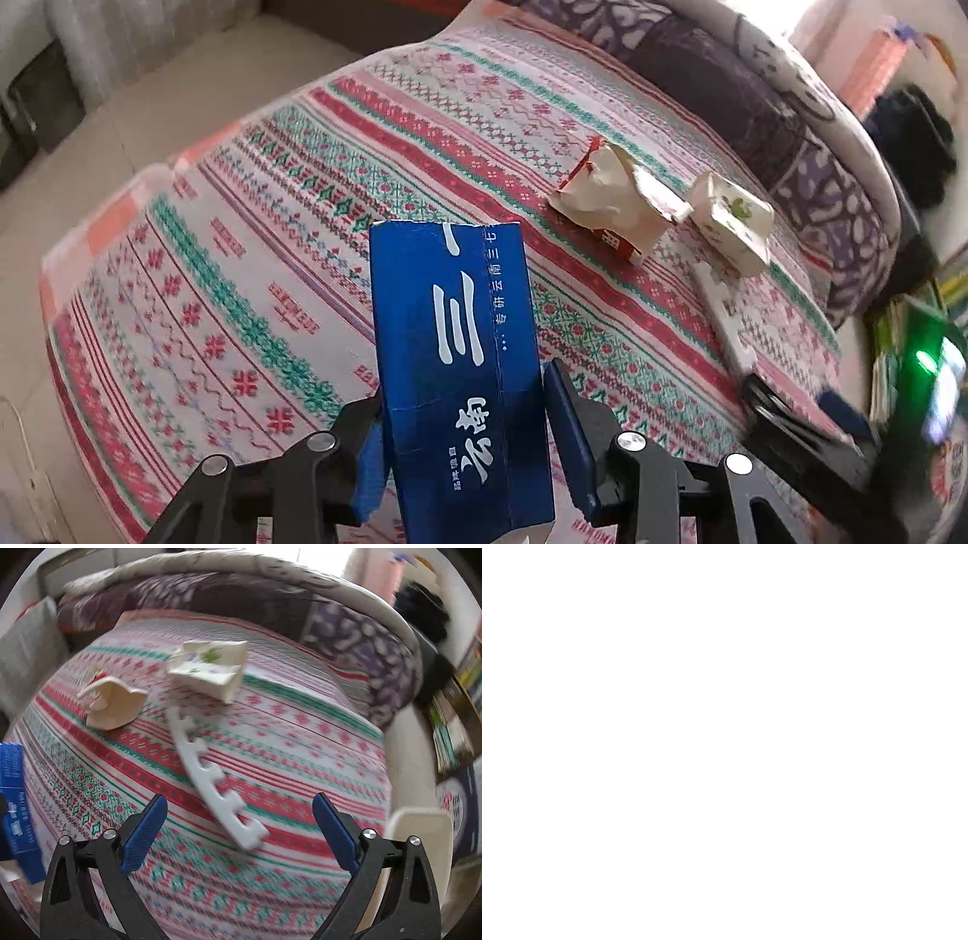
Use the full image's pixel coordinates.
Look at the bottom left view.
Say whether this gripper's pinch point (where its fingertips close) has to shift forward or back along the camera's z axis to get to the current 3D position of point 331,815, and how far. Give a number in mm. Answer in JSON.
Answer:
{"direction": "back", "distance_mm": 43}

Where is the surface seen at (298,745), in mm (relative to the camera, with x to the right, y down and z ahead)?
(57, 0, 179)

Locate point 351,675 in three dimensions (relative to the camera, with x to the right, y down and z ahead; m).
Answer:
(0.203, -0.127, 0.281)

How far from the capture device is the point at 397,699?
269 millimetres

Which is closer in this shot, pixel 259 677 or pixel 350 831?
pixel 350 831

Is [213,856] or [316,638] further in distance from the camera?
[316,638]

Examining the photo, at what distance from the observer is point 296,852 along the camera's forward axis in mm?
127

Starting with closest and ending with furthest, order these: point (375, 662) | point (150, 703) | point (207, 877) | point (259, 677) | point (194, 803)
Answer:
point (207, 877) → point (194, 803) → point (150, 703) → point (259, 677) → point (375, 662)

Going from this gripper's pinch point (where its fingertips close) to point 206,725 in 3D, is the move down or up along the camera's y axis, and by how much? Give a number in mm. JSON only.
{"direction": "up", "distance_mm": 57}

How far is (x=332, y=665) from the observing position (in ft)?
0.967

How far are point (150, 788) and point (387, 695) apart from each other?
0.403 meters

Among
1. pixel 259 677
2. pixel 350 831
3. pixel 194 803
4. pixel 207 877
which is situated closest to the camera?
pixel 350 831

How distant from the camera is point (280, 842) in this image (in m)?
0.132

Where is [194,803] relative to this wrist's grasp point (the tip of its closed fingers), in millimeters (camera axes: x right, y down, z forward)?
(-40, 11, 14)

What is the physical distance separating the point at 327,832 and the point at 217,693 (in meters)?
0.144

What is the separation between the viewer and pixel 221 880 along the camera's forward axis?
0.371ft

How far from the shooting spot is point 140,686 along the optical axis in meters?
0.201

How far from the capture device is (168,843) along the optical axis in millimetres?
124

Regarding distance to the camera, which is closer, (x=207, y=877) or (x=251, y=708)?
(x=207, y=877)

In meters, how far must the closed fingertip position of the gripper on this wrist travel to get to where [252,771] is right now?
0.036

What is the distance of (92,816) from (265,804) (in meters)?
0.162

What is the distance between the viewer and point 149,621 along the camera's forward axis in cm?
30.9

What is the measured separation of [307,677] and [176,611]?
34.2cm

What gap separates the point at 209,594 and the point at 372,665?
0.368m

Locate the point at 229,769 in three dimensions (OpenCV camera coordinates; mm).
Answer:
(-11, 21, 161)

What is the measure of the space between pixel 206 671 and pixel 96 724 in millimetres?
126

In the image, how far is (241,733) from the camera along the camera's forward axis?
180 mm
